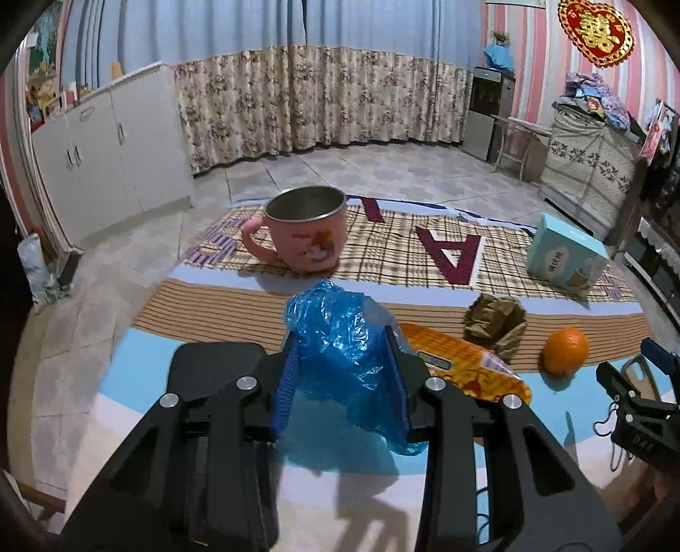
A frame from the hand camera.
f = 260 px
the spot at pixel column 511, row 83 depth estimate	171 cm
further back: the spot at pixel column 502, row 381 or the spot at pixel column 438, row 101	the spot at pixel column 438, row 101
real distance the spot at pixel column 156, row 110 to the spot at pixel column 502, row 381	163 cm
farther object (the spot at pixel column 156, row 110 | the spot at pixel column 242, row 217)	the spot at pixel column 156, row 110
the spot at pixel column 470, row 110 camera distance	217 cm
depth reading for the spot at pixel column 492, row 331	19 cm
